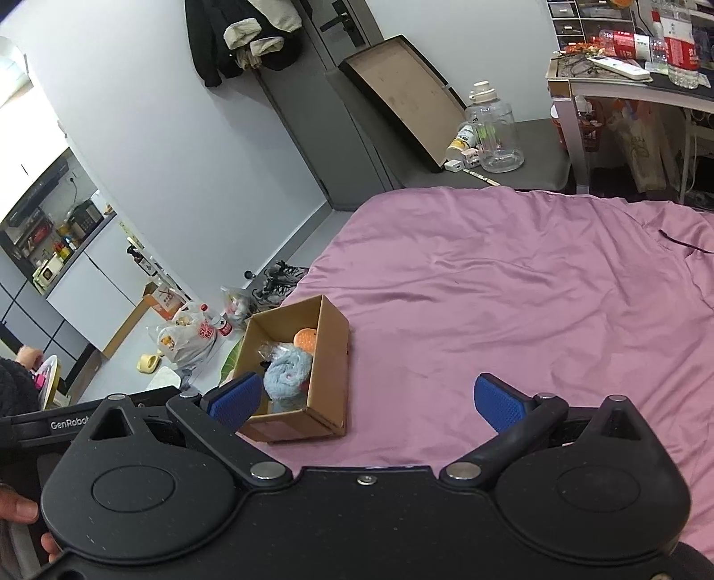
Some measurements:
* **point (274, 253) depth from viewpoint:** 1.71 m
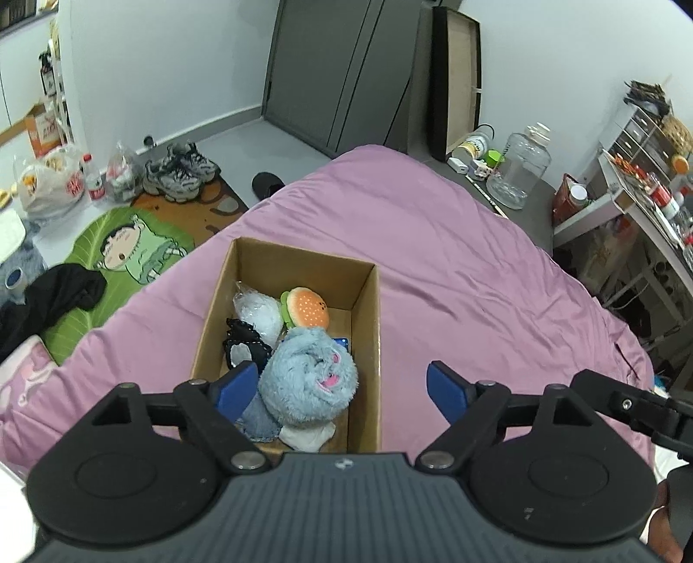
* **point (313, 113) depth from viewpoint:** 1.32 m
